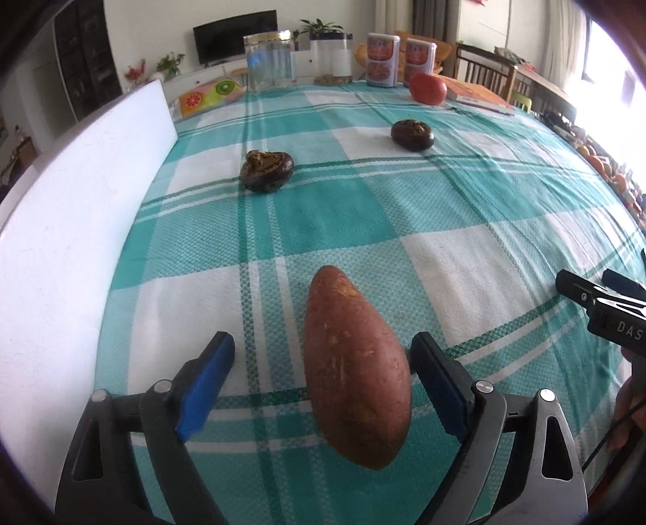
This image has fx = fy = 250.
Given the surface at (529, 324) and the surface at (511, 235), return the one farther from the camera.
the surface at (511, 235)
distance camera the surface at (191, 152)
241 mm
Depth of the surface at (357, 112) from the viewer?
288 mm
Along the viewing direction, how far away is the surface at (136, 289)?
134 mm
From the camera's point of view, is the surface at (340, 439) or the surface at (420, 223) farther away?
the surface at (420, 223)
